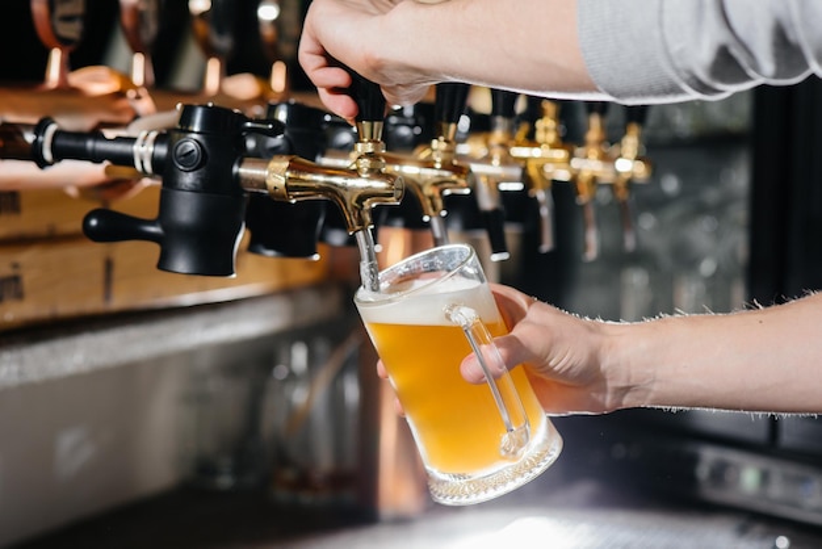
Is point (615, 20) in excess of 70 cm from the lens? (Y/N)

Y.

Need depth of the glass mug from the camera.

97.7 cm or so.

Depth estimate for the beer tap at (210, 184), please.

98.0 cm from the camera.

